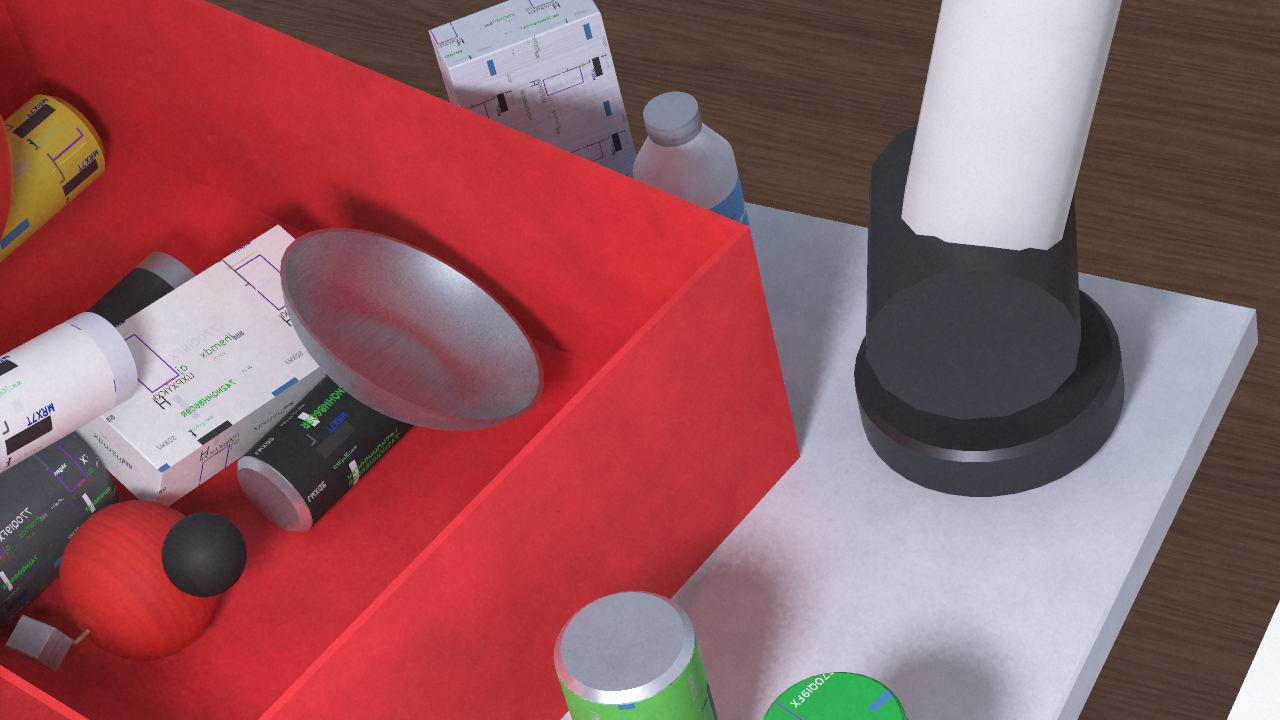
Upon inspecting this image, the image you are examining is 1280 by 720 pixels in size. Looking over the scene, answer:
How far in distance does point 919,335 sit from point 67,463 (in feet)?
1.51

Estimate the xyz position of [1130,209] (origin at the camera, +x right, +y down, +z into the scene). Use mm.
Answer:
(475, -146, 2994)

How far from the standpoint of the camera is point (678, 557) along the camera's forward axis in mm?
1581

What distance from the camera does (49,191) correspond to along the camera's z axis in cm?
185.3

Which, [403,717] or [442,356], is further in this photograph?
[442,356]

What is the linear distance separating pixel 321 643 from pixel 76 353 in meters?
0.20

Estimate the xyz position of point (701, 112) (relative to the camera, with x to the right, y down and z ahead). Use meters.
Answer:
(0.064, -0.257, 3.210)

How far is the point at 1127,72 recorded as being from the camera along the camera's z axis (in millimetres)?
3131

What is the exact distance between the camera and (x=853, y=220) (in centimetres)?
305.5

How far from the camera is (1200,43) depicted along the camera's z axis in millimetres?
3141

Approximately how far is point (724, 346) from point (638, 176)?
0.17 metres

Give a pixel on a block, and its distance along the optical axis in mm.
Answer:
(39,643), 1569 mm

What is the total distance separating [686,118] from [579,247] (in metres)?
0.09

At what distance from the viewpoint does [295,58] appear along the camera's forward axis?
1.70m

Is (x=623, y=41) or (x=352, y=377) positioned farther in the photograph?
(x=623, y=41)

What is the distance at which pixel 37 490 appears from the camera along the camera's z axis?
1.63m

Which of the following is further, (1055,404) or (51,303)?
(51,303)

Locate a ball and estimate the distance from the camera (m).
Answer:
(204, 554), 1.539 m

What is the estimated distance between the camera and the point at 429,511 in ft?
5.45
